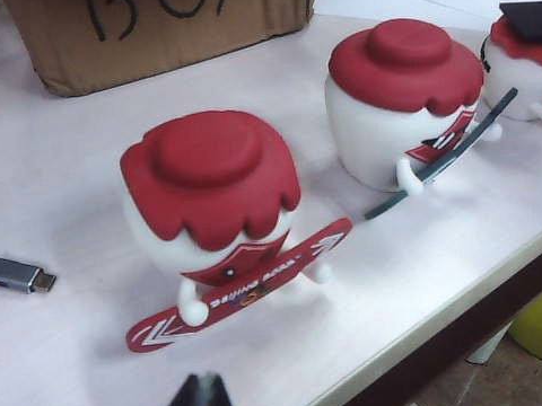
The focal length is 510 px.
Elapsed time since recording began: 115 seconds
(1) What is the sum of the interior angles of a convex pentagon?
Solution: 540 degrees
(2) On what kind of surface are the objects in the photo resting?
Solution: A white tabletop
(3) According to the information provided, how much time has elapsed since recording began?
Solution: The elapsed time since recording began is 115 seconds.
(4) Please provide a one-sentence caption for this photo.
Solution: White figurines with red tops are arranged on a white table near a cardboard box.
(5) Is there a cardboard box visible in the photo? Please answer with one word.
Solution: Yes
(6) What's the camera depth reading for the snowboard doll at pixel <219, 215>?
Solution: 163mm.
